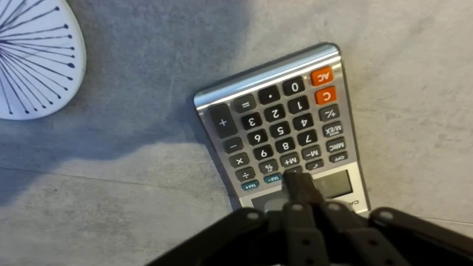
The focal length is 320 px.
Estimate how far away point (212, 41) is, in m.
0.199
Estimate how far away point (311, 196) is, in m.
0.139
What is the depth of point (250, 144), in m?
0.230
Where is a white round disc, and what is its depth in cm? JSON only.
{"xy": [23, 50], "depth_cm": 19.1}
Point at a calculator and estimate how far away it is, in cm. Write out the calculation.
Position in the image: (275, 111)
Edges: (215, 151), (353, 125)
Span in pixels = sqrt((353 - 215)^2 + (151 - 125)^2) = 140 px
Physical span ≈ 10.2 cm
Distance = focal length * physical span / span in pixels = 320 * 10.2 / 140 = 23.3 cm
